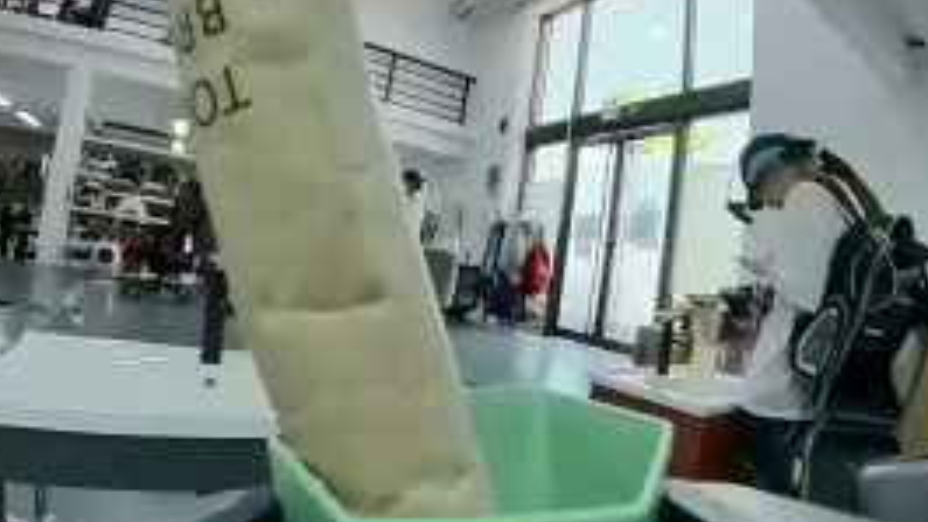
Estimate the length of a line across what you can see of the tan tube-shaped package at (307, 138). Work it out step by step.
Physical size ≈ 3.4 cm
Edges: (200, 169), (379, 119)
Apparent size = √((379 - 200)² + (169 - 119)²) = 186 px
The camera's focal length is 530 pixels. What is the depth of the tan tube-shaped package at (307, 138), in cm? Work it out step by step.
Distance from the camera = focal length × physical size / apparent size = 530 × 3.4 / 186 = 9.7 cm
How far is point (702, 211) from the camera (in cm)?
485.5
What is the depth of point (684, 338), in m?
1.678
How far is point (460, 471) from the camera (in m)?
0.097
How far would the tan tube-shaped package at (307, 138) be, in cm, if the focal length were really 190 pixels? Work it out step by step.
Distance from the camera = focal length × physical size / apparent size = 190 × 3.4 / 186 = 3.5 cm
